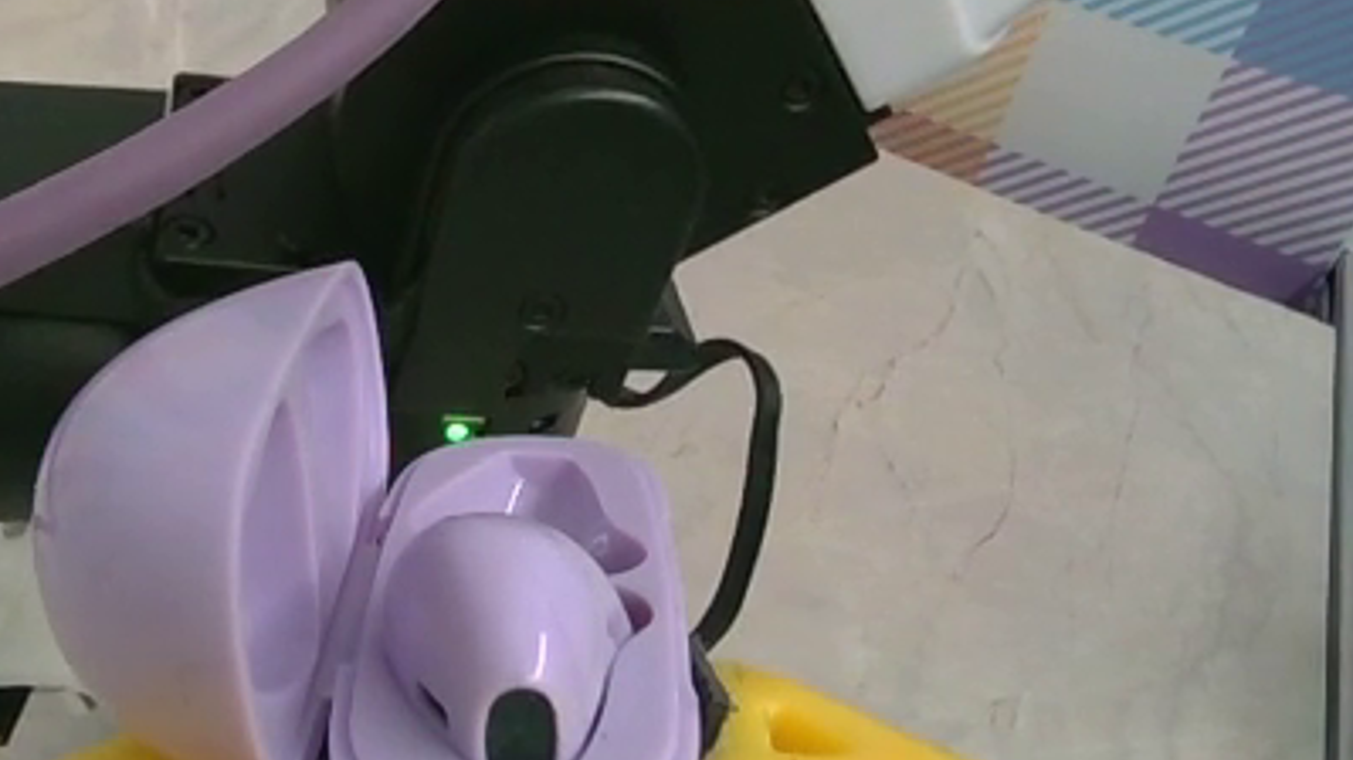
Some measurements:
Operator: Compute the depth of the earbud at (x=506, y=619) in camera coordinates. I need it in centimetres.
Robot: Roughly 6.9 centimetres.
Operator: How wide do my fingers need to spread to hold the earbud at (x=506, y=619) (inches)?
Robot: 0.5 inches, roughly.
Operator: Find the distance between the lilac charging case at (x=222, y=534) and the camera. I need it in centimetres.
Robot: 6.5 centimetres.
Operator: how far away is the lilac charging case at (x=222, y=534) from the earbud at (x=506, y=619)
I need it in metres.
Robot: My estimate is 0.015 metres.
